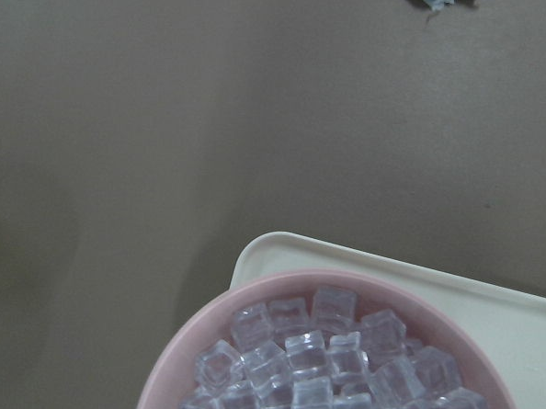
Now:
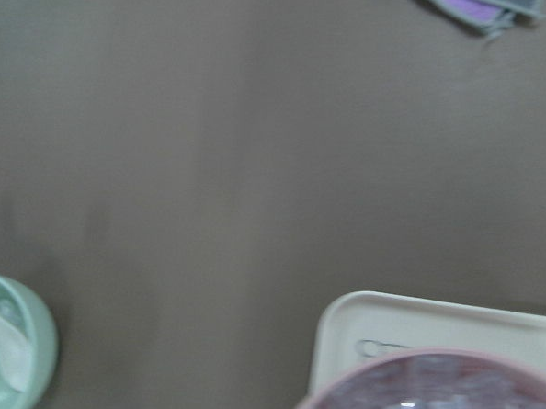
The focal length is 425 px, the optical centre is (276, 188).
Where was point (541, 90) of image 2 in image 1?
[471, 66]
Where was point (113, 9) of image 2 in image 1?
out of view
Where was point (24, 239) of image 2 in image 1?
out of view
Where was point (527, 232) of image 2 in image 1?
[435, 195]
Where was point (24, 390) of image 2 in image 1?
out of view
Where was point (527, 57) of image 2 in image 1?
[463, 34]
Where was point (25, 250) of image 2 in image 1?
out of view
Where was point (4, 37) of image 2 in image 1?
out of view
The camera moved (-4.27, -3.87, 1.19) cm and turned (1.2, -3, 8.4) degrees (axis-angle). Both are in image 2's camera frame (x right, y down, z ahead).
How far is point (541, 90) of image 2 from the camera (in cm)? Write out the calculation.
Same point in image 1: (471, 66)
Lens distortion: small
With the camera's turn undone = (471, 66) rotated by (-1.2, 3, -8.4) degrees = (477, 43)
Disparity in x = 477 - 541 = -64 px
Pixels from centre = 477 - 276 = 201 px
Depth = (focal length · move right - pixels from centre · move ahead) / disparity = (425 · (-4.27) - 201 · 1.19) / (-64) = (-1814.75 - 239.19) / (-64) = -2053.94 / (-64) = 32.1 cm
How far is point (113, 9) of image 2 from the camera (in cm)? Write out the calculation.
Same point in image 1: out of view, so can't triangulate
Estimated depth ≈ 41.9 cm
